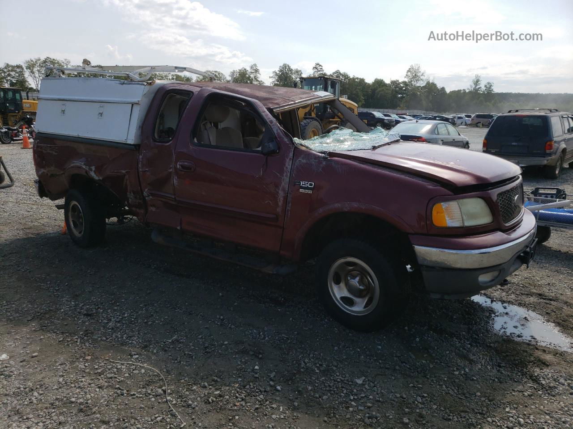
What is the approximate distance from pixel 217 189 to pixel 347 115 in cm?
212

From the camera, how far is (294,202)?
12.3 feet

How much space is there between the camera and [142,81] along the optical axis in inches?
190

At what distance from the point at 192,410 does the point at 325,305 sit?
147cm

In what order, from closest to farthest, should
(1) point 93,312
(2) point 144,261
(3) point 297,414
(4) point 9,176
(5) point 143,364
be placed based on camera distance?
(3) point 297,414 → (5) point 143,364 → (1) point 93,312 → (2) point 144,261 → (4) point 9,176

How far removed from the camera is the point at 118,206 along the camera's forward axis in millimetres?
5883

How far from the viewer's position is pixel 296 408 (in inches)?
110

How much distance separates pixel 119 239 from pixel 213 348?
11.2 ft

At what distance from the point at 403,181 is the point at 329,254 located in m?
0.88

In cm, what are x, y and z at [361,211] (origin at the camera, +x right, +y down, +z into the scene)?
(59, -2, 338)

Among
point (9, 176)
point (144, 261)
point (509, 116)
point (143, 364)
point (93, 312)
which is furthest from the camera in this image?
point (509, 116)

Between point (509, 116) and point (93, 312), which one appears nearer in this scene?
point (93, 312)

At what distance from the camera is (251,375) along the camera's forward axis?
3.12m

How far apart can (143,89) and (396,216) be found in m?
3.19

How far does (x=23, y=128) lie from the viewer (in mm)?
20562

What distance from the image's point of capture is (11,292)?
14.7ft

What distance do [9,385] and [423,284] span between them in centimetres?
319

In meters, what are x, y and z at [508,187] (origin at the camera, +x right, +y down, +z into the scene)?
(1.86, -0.22, 3.62)

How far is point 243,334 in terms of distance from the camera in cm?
366

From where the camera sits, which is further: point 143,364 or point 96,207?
point 96,207

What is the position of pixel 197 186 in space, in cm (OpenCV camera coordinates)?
(-90, -28, 433)

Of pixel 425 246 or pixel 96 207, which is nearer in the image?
pixel 425 246

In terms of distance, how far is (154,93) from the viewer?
15.9 ft
